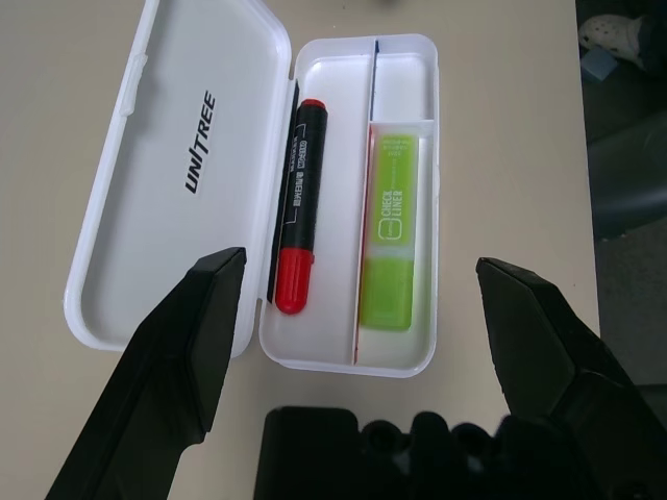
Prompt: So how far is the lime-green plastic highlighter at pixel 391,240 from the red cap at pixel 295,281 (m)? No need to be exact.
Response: 0.05 m.

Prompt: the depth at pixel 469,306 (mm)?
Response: 204 mm.

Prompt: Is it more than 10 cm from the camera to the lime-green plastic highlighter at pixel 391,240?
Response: Yes.

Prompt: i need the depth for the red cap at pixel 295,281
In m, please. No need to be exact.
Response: 0.21 m.

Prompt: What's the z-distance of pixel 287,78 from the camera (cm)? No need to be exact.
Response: 25 cm.

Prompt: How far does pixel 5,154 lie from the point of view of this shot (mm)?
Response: 285 mm.

